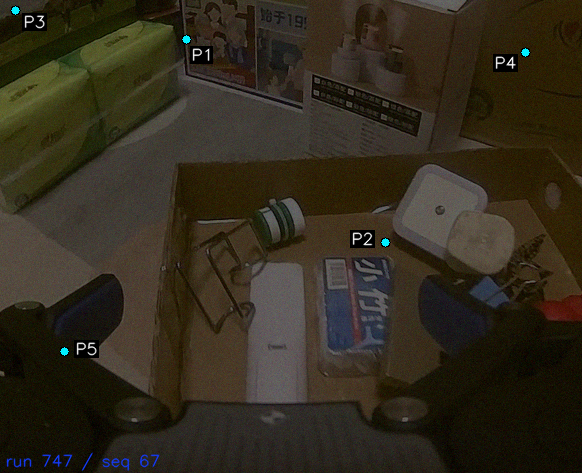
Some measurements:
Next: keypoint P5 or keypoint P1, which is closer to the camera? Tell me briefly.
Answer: It looks like keypoint P5 is nearer.
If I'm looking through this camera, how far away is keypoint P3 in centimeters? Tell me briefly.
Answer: 33.7 centimetres.
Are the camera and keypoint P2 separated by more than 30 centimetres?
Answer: Yes
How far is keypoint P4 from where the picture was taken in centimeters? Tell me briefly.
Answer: Roughly 39.4 centimetres.
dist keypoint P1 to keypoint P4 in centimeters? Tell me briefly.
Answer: Close to 41.1 centimetres.
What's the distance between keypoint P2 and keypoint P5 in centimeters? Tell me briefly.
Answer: Approximately 32.1 centimetres.
